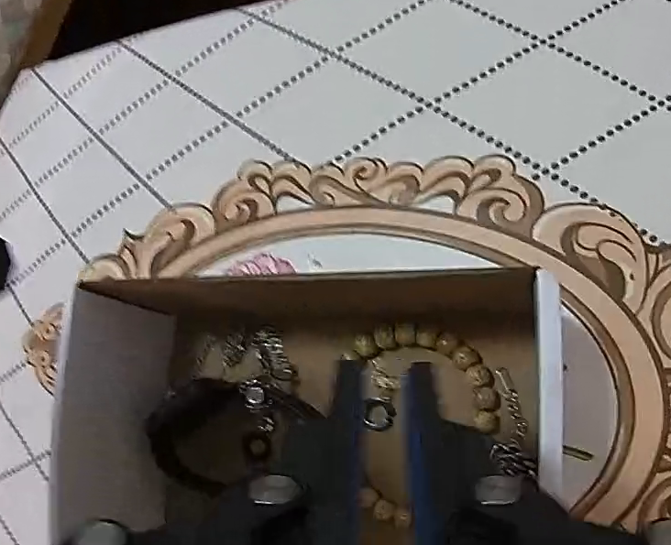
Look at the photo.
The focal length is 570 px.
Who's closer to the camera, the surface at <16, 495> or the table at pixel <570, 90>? The surface at <16, 495> and the table at pixel <570, 90> differ in depth, and the closer of them is the table at pixel <570, 90>.
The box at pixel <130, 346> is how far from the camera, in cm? The z-distance from the camera to the box at pixel <130, 346> is 23.7 centimetres.
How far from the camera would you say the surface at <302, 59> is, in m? The surface at <302, 59> is at a depth of 0.287 metres.
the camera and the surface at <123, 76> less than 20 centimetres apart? no
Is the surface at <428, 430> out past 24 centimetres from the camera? no
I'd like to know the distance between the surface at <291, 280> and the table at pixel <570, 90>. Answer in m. The table at pixel <570, 90> lies at a distance from the surface at <291, 280> of about 0.154 metres.
